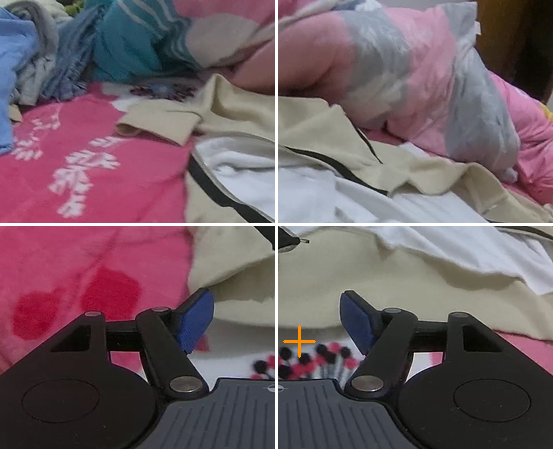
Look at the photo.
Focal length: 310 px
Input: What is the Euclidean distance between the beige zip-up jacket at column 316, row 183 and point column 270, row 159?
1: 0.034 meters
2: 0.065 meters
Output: 2: 0.065 meters
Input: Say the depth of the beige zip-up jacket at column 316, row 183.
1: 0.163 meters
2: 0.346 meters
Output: 2: 0.346 meters
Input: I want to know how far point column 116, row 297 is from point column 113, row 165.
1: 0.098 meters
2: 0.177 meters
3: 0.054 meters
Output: 2: 0.177 meters
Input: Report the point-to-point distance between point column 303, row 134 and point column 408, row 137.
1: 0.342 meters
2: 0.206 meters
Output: 1: 0.342 meters
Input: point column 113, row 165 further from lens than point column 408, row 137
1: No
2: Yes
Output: 1: No
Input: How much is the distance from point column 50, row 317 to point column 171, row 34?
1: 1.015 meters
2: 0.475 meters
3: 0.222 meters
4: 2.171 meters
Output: 2: 0.475 meters
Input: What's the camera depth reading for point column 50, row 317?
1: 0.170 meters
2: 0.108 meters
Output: 1: 0.170 meters
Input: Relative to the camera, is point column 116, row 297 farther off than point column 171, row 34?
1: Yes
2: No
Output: 2: No
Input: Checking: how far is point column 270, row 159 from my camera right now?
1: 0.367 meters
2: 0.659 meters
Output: 1: 0.367 meters
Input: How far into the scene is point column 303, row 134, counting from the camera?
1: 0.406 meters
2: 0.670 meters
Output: 1: 0.406 meters
